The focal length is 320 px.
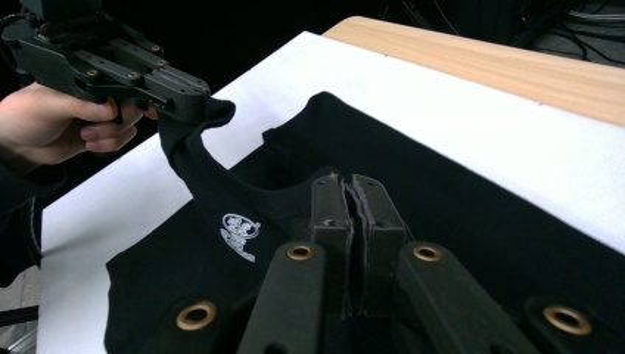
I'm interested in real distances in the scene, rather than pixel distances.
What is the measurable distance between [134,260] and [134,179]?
0.150m

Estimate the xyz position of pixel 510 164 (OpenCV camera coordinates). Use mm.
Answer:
(161, -10, 258)

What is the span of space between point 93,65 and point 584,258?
1.082 ft

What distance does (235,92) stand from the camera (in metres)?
0.509

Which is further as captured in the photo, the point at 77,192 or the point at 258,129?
the point at 77,192

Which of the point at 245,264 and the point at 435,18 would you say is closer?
the point at 245,264

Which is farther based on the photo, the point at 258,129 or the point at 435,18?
the point at 435,18

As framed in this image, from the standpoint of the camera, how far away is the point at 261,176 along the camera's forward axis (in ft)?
1.154

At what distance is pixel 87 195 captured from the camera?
46.4 cm

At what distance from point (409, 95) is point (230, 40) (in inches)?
21.50

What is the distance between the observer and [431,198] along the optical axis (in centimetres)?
25.9

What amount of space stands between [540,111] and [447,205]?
129mm

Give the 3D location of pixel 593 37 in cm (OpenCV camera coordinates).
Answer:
(111.6, -55.3, 126.6)

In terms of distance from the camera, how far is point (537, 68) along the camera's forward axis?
346 millimetres

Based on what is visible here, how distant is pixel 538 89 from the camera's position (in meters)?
0.327

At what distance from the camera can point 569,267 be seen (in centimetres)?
19.3

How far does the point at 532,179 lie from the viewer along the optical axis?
243mm

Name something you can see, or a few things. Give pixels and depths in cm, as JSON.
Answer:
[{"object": "cloth", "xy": [457, 214], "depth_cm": 24.2}]
